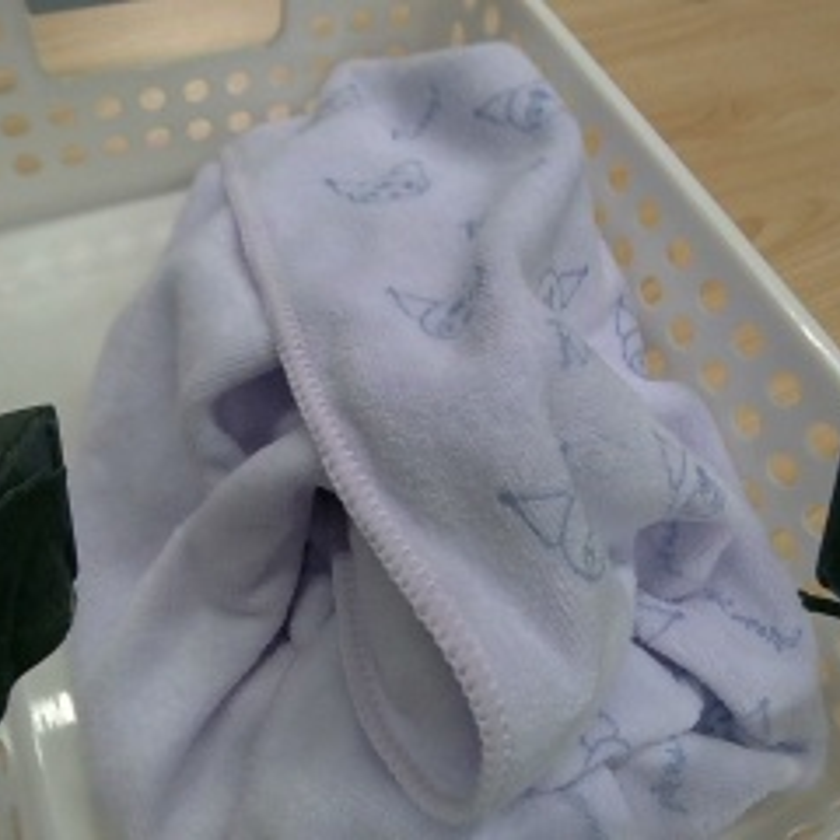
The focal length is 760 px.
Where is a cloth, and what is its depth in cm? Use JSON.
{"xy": [442, 628], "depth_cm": 12.7}
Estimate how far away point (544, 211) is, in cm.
17.3
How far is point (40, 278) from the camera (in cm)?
25.4
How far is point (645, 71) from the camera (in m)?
0.357
